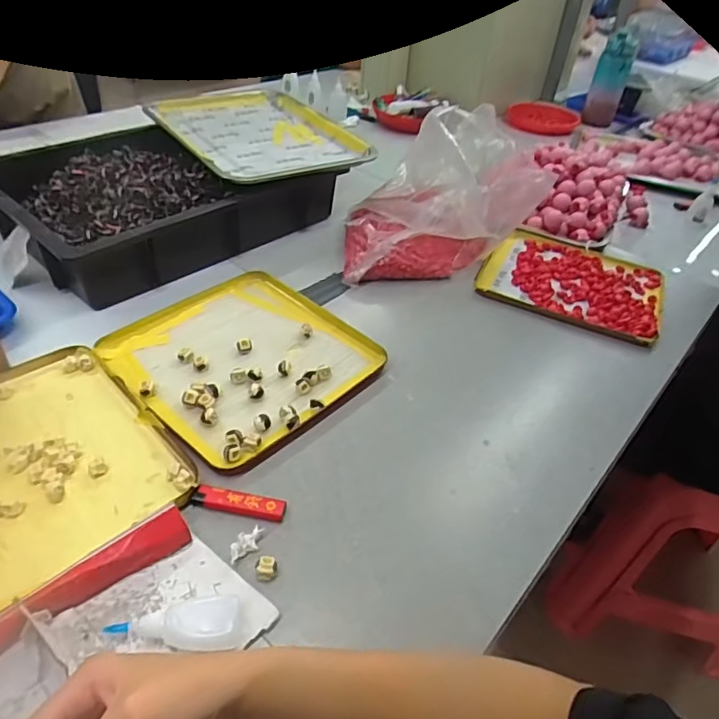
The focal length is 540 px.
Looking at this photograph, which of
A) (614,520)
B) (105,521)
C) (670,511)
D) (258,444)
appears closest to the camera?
(105,521)

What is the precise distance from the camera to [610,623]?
1.18 m

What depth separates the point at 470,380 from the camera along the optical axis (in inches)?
23.63

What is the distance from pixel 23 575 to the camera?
400 mm

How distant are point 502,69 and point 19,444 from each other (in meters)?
1.21

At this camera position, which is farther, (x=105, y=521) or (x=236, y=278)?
(x=236, y=278)

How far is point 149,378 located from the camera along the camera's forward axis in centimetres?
55.6

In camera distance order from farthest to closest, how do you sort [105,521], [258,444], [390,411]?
[390,411], [258,444], [105,521]

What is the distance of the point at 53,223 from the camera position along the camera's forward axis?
0.73 meters

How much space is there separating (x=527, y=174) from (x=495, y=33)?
0.68 metres

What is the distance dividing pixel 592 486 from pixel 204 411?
0.38m

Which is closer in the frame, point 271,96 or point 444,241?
point 444,241

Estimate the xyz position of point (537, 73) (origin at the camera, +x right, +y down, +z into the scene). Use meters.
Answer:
(0.440, -0.709, 1.336)

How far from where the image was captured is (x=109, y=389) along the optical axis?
1.793ft

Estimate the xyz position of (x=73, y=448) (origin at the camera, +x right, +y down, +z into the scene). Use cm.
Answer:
(-25.4, 7.9, 47.9)

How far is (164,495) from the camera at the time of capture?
0.46 metres

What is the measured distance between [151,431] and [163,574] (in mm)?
143

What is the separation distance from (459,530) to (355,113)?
1.03 meters

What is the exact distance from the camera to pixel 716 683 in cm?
109.9

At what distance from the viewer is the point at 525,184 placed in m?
0.69

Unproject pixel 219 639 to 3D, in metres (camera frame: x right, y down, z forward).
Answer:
(-0.095, 0.189, 0.365)

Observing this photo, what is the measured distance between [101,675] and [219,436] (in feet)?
0.83

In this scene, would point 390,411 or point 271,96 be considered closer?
point 390,411
